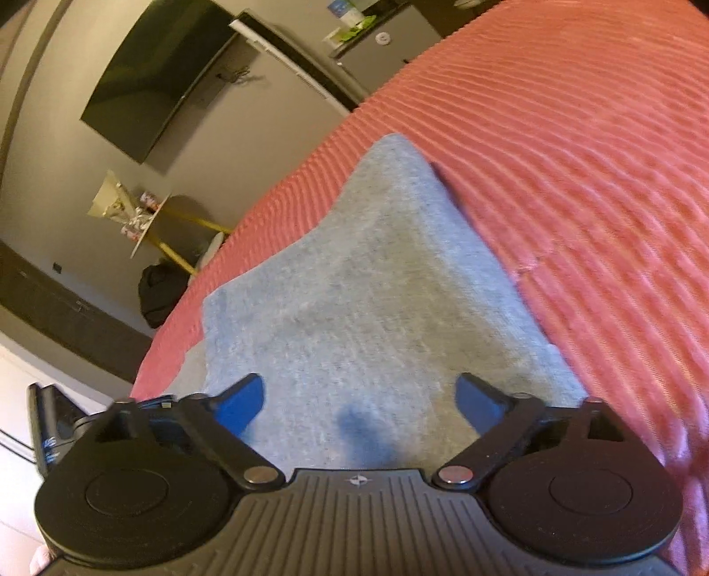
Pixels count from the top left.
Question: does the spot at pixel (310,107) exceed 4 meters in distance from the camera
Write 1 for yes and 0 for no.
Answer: 0

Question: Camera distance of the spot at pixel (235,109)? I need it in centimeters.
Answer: Estimated at 153 centimeters.

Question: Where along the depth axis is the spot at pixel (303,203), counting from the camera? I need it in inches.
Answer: The depth is 16 inches.

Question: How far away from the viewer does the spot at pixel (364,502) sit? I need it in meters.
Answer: It's about 0.05 meters away.

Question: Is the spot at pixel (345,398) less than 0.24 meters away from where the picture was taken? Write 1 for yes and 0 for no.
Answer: 1

